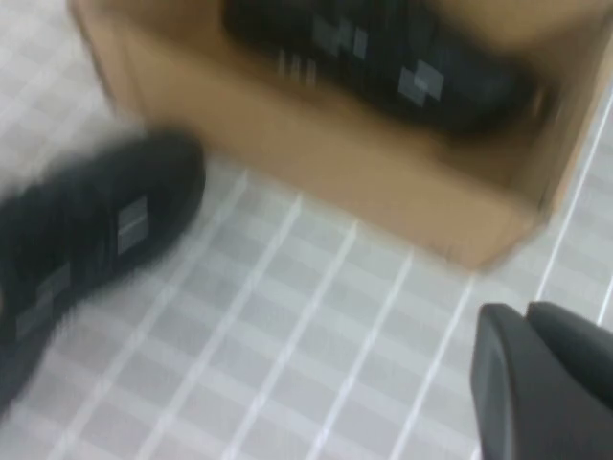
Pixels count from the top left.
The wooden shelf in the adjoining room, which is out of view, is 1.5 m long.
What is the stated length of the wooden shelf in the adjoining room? 1.5 m
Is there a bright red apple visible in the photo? No, there is not.
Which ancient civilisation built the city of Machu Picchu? The Inca civilisation
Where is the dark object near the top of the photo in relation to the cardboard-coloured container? The dark object is in the cardboard-coloured container.
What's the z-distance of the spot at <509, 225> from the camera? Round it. approximately 34cm
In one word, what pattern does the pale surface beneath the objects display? Grid
